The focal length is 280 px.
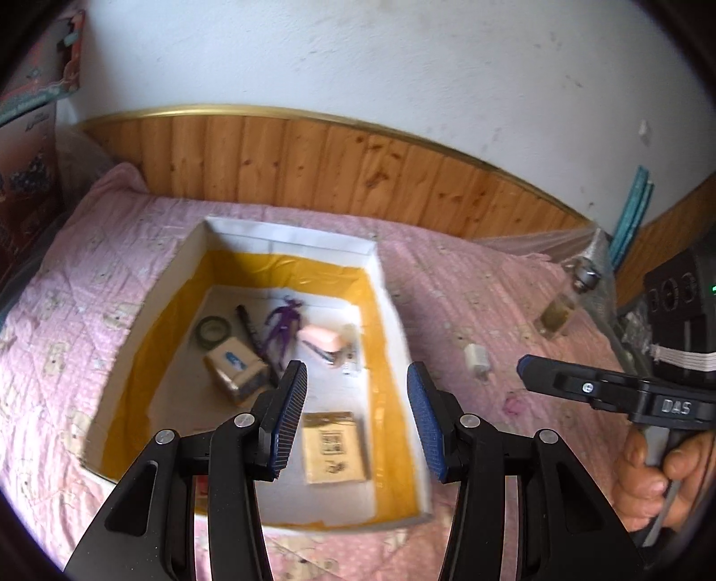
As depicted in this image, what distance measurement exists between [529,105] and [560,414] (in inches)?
27.55

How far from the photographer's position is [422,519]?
12.1 cm

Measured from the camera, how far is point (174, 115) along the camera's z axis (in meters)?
0.416

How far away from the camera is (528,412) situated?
33.5 centimetres

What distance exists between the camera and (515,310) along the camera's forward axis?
0.523m

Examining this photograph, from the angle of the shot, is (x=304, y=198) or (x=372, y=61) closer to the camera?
(x=372, y=61)

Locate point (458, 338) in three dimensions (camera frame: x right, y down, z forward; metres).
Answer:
(0.171, 0.068, 0.425)

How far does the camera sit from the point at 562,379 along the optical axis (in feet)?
0.345

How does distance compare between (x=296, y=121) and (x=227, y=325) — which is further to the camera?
(x=296, y=121)

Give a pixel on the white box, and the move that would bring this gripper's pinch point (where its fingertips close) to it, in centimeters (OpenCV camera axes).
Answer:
[381,286], offset (2.8, -4.5, 15.8)

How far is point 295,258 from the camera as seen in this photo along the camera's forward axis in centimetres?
34.6

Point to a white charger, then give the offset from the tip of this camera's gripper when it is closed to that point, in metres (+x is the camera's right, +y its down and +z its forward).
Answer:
(477, 358), offset (0.182, 0.057, 0.242)

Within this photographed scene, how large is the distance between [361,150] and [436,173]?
188 mm

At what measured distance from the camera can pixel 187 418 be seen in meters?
0.231

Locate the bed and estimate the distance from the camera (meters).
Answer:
(470, 286), 0.550 meters

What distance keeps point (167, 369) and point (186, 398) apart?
0.040m

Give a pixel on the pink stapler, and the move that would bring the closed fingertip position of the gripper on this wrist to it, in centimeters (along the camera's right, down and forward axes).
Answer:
[323, 338], offset (-3.5, 1.4, 18.4)

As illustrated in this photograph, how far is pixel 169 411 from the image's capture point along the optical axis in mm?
228

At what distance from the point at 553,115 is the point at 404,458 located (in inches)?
32.97

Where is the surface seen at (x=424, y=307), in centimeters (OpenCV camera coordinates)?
(12.0, 1.9, 46.2)

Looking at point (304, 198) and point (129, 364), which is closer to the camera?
point (129, 364)
